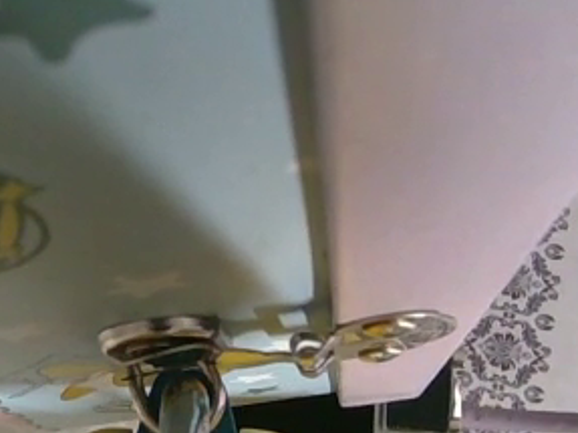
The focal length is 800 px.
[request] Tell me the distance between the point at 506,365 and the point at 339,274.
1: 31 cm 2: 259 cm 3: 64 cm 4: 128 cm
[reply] 3: 64 cm
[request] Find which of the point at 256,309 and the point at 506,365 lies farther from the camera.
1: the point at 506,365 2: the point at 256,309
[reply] 1: the point at 506,365
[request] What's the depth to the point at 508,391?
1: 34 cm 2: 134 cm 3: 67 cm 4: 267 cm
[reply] 3: 67 cm
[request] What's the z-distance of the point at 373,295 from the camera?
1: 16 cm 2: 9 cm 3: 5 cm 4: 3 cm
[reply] 2: 9 cm
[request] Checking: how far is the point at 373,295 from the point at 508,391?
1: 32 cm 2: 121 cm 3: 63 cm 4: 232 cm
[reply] 3: 63 cm
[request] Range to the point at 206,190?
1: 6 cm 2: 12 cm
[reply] 1: 6 cm
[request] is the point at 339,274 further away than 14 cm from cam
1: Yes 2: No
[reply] 2: No
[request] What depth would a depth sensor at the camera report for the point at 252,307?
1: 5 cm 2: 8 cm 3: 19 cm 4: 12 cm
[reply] 2: 8 cm
